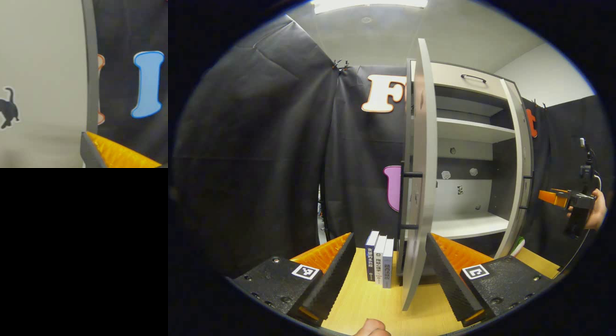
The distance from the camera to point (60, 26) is 264 mm.
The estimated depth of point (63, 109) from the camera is 279 mm.
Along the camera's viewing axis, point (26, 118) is 249 mm out.
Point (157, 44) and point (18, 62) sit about 678 mm from each other.
